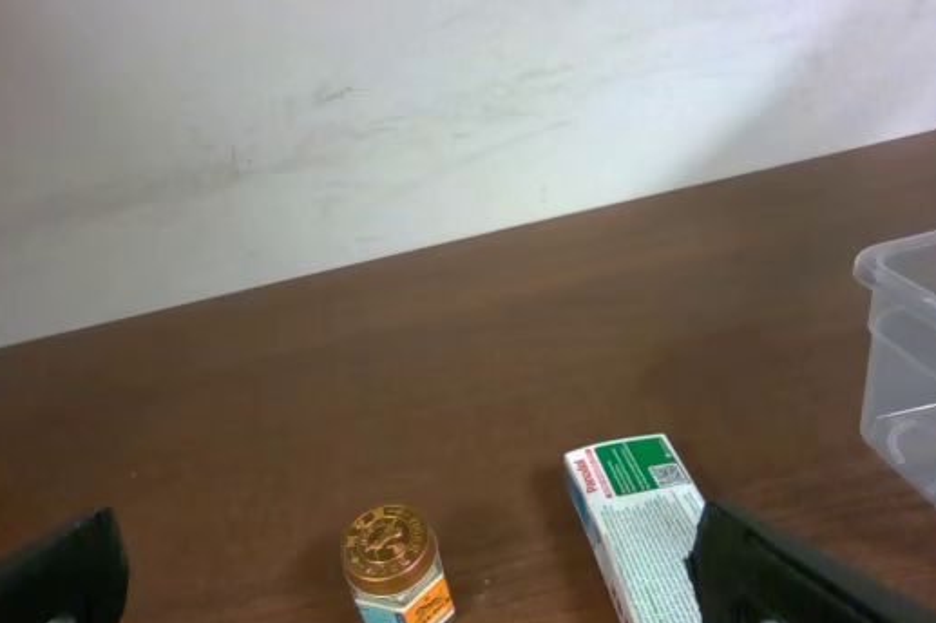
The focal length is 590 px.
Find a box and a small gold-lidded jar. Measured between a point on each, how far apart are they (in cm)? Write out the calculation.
Box: at (639, 504), depth ≈ 25.9 cm
Small gold-lidded jar: at (395, 573), depth ≈ 23.3 cm
Difference across the image ≈ 10.9 cm
Depth difference = 25.9 - 23.3 = 2.6 cm
Total distance = √(difference across the image² + depth difference²) = √(10.9² + 2.6²) = 11.2 cm
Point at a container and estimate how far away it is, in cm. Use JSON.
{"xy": [926, 272], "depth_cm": 25.8}
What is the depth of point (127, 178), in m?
0.586
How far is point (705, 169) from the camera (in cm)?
61.2
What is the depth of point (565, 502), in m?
0.306
